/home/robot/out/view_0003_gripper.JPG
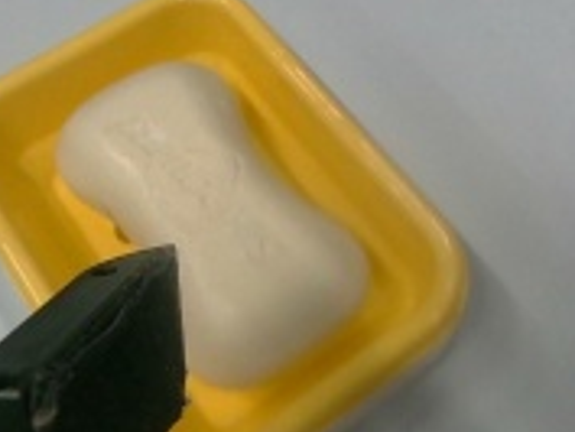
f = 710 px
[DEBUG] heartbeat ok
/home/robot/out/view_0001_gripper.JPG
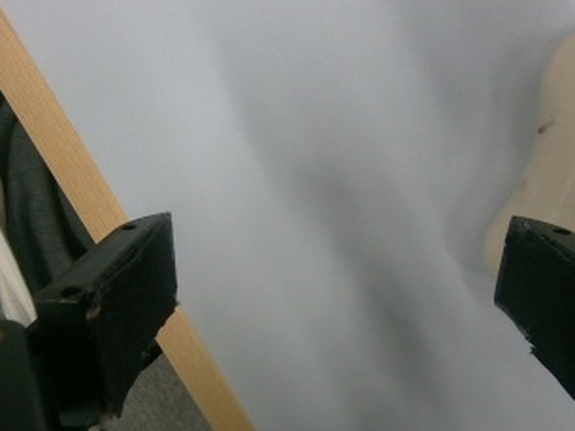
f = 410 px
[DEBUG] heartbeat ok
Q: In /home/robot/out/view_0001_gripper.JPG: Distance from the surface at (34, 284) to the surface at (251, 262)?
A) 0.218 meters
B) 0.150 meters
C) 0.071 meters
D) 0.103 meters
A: B) 0.150 meters
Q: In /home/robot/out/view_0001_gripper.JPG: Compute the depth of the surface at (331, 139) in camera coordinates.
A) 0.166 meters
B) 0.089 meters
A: A) 0.166 meters
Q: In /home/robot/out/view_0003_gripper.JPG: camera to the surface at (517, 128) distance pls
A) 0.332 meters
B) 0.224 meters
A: B) 0.224 meters
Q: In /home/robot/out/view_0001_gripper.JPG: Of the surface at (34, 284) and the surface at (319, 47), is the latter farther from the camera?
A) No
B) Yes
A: A) No
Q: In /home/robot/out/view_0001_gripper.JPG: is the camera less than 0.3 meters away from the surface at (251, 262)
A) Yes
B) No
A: A) Yes
